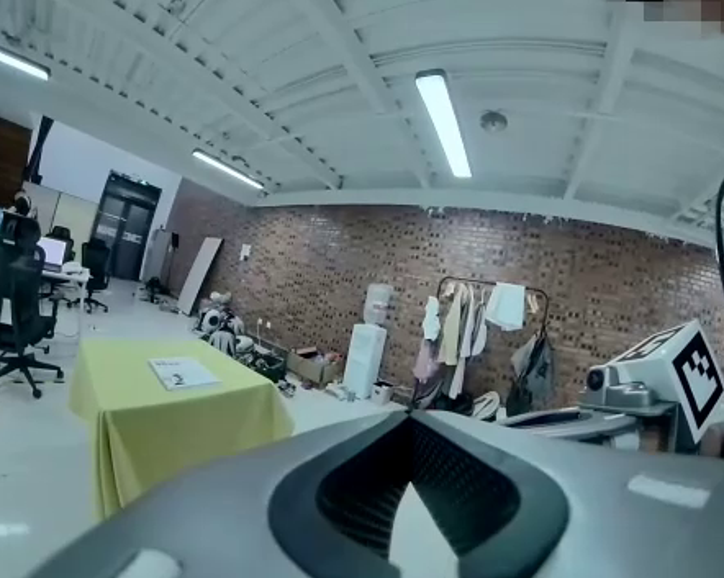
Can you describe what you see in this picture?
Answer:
I see a large room with a brick wall, a table draped in a yellow-green cloth, a clothes rack, a water dispenser, and desks with office chairs on the left.
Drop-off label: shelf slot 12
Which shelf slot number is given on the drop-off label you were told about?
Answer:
Slot 12
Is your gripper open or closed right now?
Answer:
I can't tell, because no gripper fingers can be clearly made out in this view.
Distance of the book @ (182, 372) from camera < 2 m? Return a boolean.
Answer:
True
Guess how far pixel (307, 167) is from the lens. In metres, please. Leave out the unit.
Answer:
3.29
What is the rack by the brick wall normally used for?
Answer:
It is normally used for hanging clothes.
